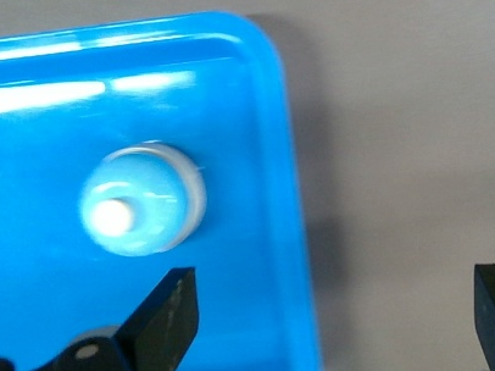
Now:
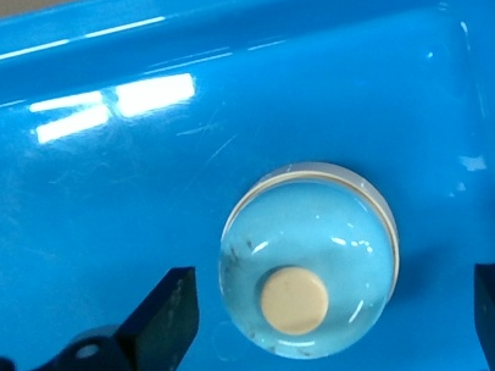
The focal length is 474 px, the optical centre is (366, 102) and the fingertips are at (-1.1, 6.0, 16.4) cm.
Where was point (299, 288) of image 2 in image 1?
[119, 211]
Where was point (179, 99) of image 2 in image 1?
[80, 96]
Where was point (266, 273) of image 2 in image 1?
[103, 202]
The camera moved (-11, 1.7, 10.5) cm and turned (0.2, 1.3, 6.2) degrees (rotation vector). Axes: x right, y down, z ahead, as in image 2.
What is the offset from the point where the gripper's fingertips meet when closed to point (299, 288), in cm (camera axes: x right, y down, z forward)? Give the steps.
Match in image 1: (119, 211)
Lens distortion: small
Without the rotation = (119, 211) rotated by (-0.2, -1.3, -6.2) degrees = (119, 241)
Disparity in x = 119 - 299 = -180 px
Pixels from centre = 119 - 366 = -247 px
Depth = (focal length * move right - pixels from centre * move ahead) / disparity = (474 * (-11) - (-247) * 10.5) / (-180) = (-5214 - (-2593.5)) / (-180) = -2620.5 / (-180) = 14.6 cm
Right of the camera = (x - centre x) * depth / focal length = (299 - 366) * 14.6 / 474 = -2.1 cm
Down from the camera = (y - centre y) * depth / focal length = (288 - 102) * 14.6 / 474 = 5.7 cm
Offset = (right, down, depth) - fingertips = (-2.1, 5.7, 14.6) - (-1.1, 6.0, 16.4) = (-1.0, -0.3, -1.8) cm
Would the fingertips close on that exact spot? yes
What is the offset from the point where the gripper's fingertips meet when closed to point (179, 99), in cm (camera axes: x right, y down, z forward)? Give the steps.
Match in image 1: (80, 96)
Lens distortion: small
Without the rotation = (80, 96) rotated by (-0.2, -1.3, -6.2) degrees = (66, 130)
Disparity in x = 66 - 179 = -113 px
Pixels from centre = 66 - 366 = -300 px
Depth = (focal length * move right - pixels from centre * move ahead) / disparity = (474 * (-11) - (-300) * 10.5) / (-113) = (-5214 - (-3150)) / (-113) = -2064 / (-113) = 18.3 cm
Right of the camera = (x - centre x) * depth / focal length = (179 - 366) * 18.3 / 474 = -7.2 cm
Down from the camera = (y - centre y) * depth / focal length = (99 - 102) * 18.3 / 474 = -0.1 cm
Offset = (right, down, depth) - fingertips = (-7.2, -0.1, 18.3) - (-1.1, 6.0, 16.4) = (-6.1, -6.1, 1.9) cm
Would the fingertips close on that exact spot? no
